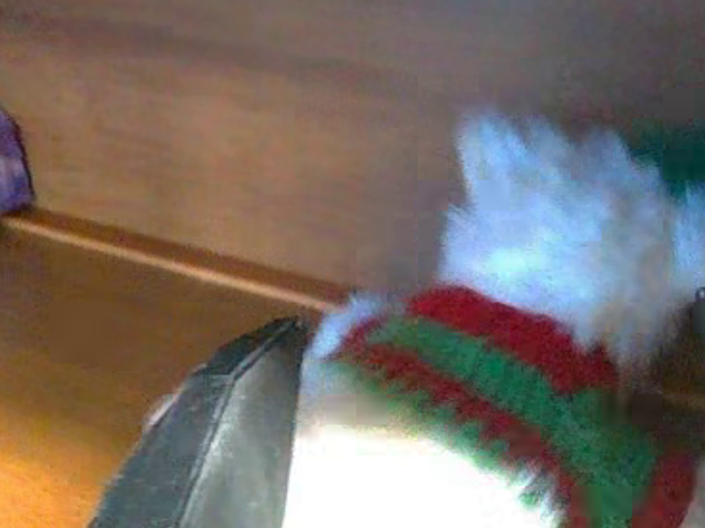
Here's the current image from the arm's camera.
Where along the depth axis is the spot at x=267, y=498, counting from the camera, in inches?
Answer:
3.7 in.
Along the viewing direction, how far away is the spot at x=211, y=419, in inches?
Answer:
3.3 in.
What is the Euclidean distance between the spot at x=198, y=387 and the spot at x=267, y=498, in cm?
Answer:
1.6 cm.
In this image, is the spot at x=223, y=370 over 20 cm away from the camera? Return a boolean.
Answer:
False
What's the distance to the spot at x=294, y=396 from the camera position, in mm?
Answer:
113 mm.
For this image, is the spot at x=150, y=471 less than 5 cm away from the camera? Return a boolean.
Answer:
False
